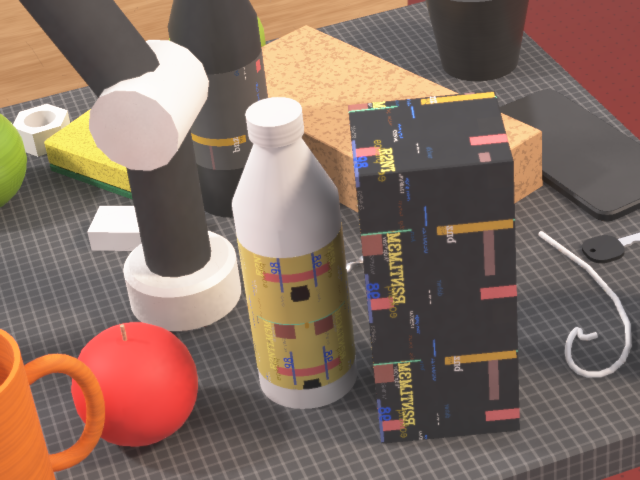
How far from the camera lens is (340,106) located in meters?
1.056

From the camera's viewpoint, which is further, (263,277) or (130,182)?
(130,182)

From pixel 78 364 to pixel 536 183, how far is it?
38.4cm

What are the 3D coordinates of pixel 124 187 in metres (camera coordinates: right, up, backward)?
(-0.141, 0.038, -1.064)

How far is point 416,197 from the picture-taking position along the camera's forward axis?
2.430 ft

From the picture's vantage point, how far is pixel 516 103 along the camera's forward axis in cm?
110.9

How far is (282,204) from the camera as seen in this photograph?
2.594ft

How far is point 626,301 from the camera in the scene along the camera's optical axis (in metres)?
0.921

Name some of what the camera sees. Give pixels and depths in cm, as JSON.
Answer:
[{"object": "phone", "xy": [582, 154], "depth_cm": 104.5}]

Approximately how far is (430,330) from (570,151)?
0.305 metres

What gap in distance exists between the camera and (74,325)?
37.58 inches

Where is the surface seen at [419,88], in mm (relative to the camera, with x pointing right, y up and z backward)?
(72, 109, -1065)

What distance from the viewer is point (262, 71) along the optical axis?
39.17 inches

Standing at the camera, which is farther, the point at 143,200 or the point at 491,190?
the point at 143,200

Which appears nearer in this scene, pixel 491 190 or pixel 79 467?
pixel 491 190

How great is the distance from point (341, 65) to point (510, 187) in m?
0.387

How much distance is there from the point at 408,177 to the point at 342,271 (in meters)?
0.116

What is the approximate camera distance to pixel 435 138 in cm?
75.3
